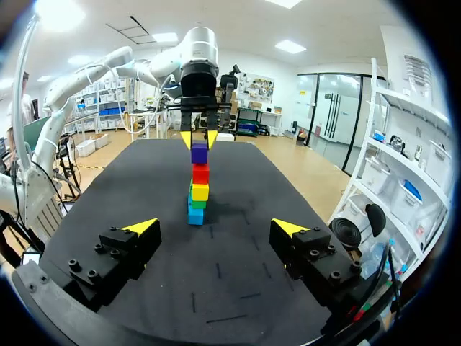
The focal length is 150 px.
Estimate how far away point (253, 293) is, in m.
0.17
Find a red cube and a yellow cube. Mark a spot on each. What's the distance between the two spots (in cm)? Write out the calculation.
Red cube: at (200, 171), depth ~ 27.7 cm
Yellow cube: at (200, 190), depth ~ 28.0 cm
Offset across the image ~ 3.6 cm
Depth offset = 28.0 - 27.7 = 0.3 cm
Straight-line distance = sqrt(offset across the image**2 + depth offset**2) = sqrt(3.6**2 + 0.3**2) = 3.6 cm
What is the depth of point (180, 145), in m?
0.72
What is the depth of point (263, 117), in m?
4.52
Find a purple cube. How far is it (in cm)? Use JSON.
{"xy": [199, 151], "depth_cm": 27.4}
